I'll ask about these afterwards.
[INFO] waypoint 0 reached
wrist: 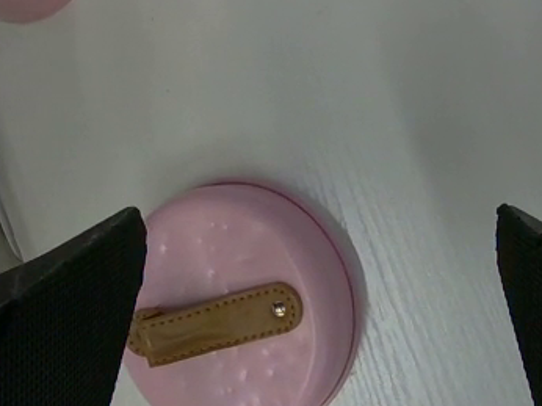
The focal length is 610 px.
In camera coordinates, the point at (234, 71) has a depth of 26.5 cm.
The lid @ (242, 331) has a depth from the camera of 24.4 cm.
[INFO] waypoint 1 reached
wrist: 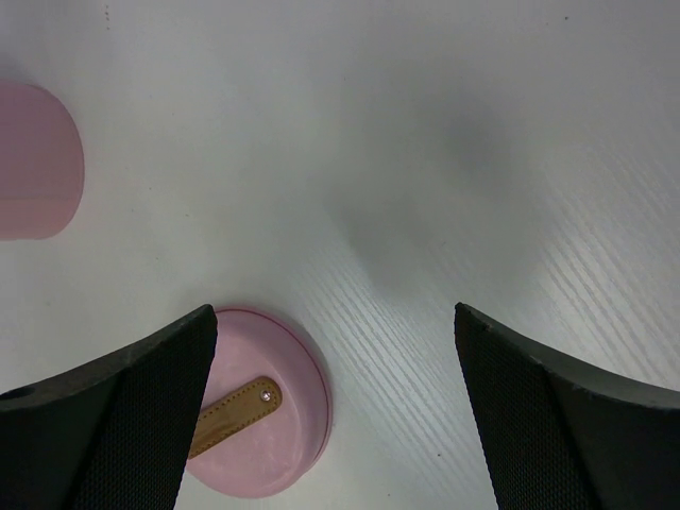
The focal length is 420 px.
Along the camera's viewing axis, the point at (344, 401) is 22.5 cm out.
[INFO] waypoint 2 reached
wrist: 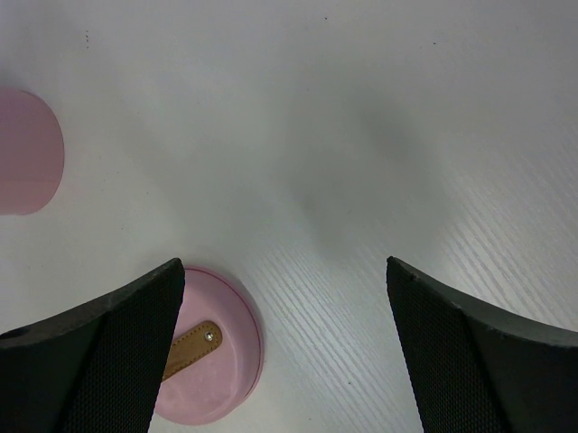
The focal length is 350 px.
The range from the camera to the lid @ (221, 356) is 22.4 cm.
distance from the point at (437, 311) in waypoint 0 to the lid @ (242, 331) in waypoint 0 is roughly 7.6 cm
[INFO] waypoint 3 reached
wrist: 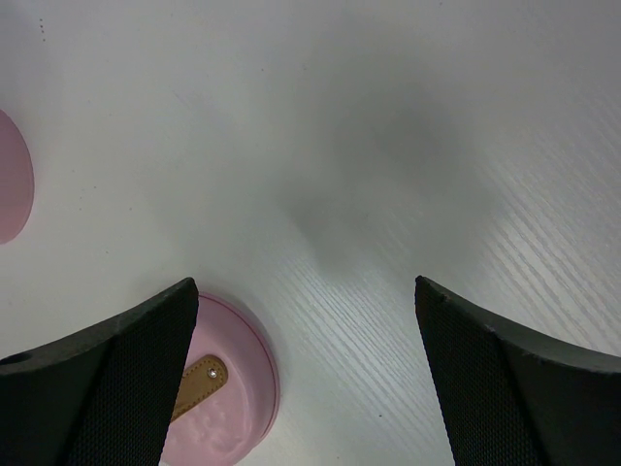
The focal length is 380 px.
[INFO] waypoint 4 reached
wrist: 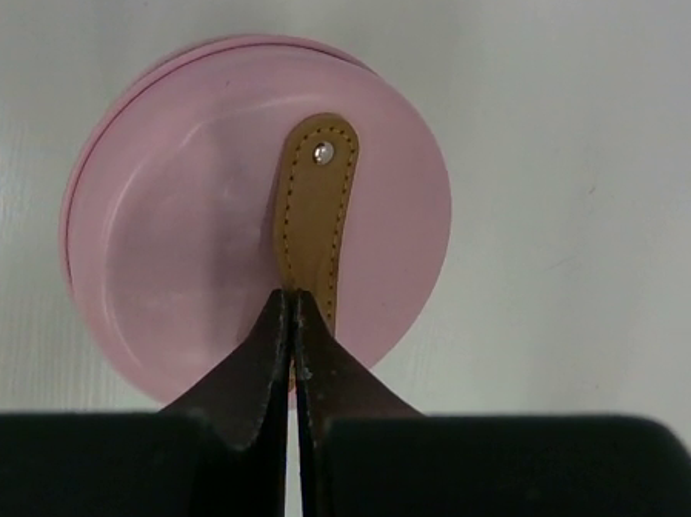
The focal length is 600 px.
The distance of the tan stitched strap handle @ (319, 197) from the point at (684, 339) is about 40.3 cm.
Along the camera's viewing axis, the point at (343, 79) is 14.7 cm out.
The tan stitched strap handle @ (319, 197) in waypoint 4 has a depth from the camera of 15.1 cm.
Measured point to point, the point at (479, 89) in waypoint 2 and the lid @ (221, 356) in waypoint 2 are 21.8 cm apart.
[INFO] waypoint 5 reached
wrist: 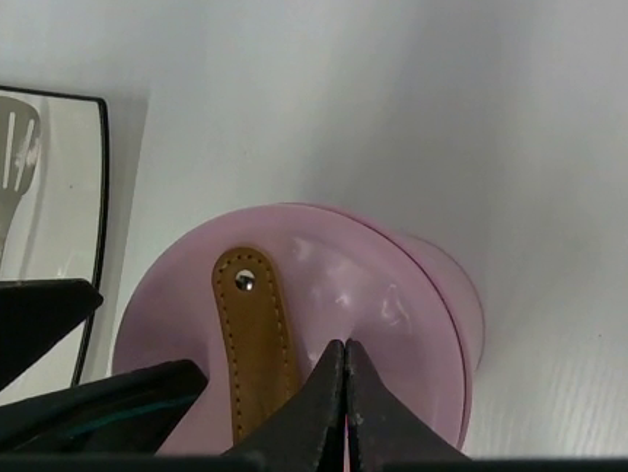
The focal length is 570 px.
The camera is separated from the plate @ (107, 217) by 35.4 cm.
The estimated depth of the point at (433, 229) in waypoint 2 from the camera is 20.1 cm.
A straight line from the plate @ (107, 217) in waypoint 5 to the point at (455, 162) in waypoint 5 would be 20.9 cm long.
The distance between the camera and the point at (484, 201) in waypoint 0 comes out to 22.3 cm.
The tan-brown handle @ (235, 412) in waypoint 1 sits 21.8 cm from the camera.
